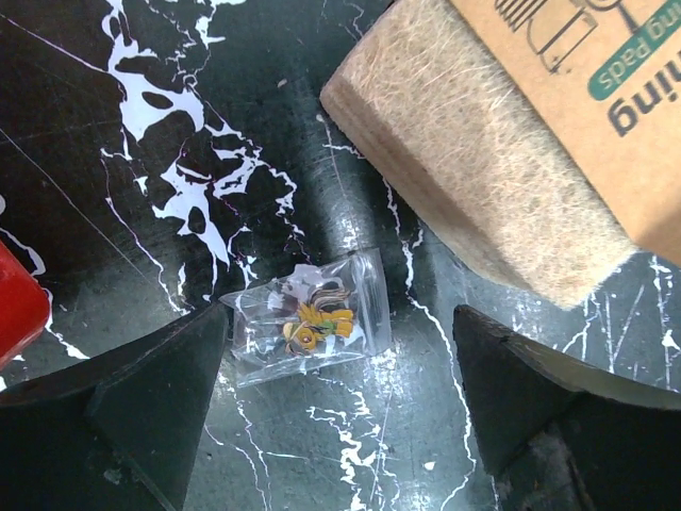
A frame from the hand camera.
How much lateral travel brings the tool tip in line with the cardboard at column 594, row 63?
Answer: Probably 0.067 m right.
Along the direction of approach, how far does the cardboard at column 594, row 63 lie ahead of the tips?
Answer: Estimated 0.025 m.
